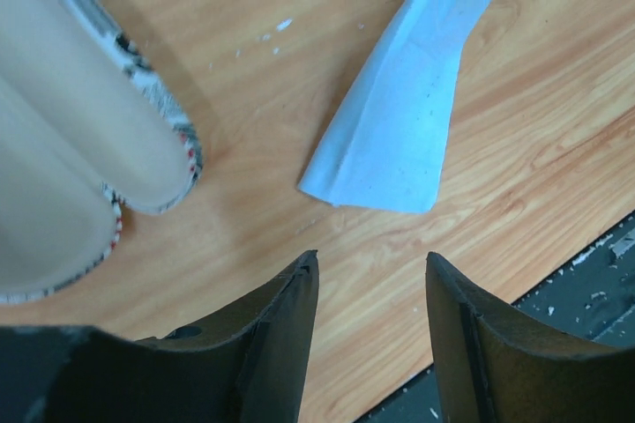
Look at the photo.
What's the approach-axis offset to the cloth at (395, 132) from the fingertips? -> The fingertips would draw even with the cloth at (395, 132) after a forward move of 8.8 cm.
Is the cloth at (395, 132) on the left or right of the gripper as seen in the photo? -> Horizontally, the cloth at (395, 132) is offset from the gripper to the right.
